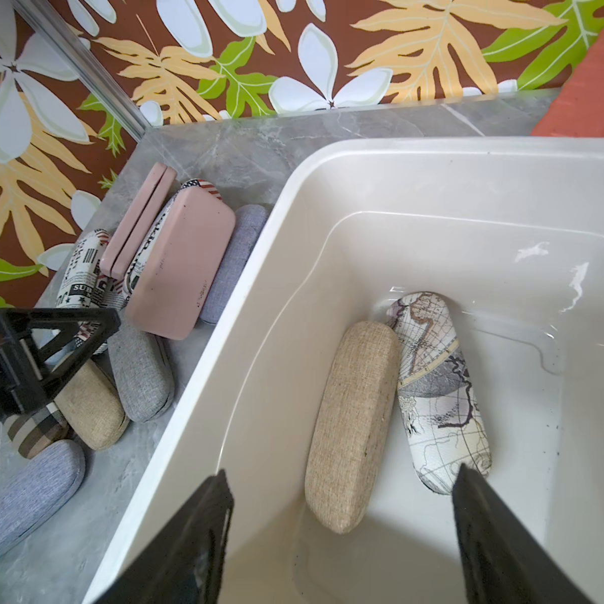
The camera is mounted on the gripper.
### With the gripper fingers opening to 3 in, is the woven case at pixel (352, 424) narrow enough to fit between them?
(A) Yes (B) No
A

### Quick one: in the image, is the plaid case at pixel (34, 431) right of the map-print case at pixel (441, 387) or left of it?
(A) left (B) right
A

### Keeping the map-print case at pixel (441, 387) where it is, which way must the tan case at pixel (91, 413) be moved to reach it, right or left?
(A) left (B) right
B

